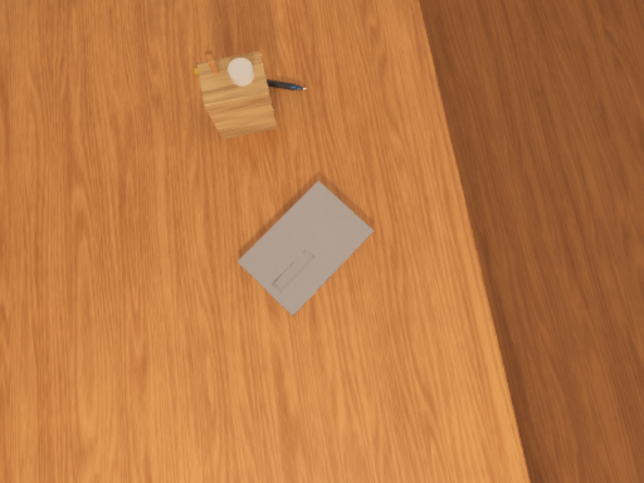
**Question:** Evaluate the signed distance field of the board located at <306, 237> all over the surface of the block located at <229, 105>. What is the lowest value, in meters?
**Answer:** 0.079

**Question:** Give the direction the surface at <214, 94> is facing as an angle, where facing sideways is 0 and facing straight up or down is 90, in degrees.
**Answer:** 90

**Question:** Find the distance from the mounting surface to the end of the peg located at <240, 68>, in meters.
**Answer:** 0.010

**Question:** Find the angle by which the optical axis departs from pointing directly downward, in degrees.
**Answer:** 11

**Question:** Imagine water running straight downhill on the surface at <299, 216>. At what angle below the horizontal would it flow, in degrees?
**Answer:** 0

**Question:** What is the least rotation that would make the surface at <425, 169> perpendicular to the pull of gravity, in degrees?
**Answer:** 0

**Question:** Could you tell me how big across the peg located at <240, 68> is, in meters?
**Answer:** 0.023

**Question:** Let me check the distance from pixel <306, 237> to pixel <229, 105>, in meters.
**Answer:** 0.149

